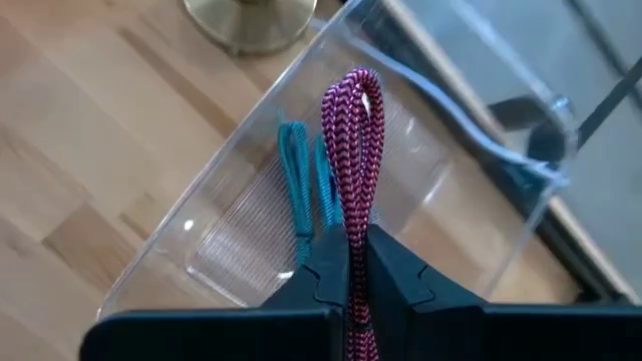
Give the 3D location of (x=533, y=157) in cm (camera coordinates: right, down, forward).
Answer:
(18.2, -2.2, 28.6)

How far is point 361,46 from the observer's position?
26.4 centimetres

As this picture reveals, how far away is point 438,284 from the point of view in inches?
2.55

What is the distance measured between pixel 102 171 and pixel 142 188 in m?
0.03

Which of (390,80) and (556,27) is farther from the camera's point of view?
(556,27)

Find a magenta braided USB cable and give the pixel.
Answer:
(353, 141)

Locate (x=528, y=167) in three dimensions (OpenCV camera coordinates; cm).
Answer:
(17.2, -1.2, 27.7)

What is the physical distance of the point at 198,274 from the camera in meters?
0.24

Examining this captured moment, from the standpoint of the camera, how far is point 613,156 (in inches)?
14.35

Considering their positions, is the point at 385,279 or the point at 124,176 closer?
the point at 385,279

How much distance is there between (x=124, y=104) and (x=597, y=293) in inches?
18.60

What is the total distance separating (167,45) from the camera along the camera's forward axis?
0.772 ft

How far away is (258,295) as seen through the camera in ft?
0.84

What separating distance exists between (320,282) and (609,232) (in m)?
0.42

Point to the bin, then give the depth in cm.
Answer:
[232, 231], 24.9 cm

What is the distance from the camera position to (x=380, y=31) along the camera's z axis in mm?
261

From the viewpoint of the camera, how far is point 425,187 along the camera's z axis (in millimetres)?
292

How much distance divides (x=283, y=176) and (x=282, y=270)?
7.5cm
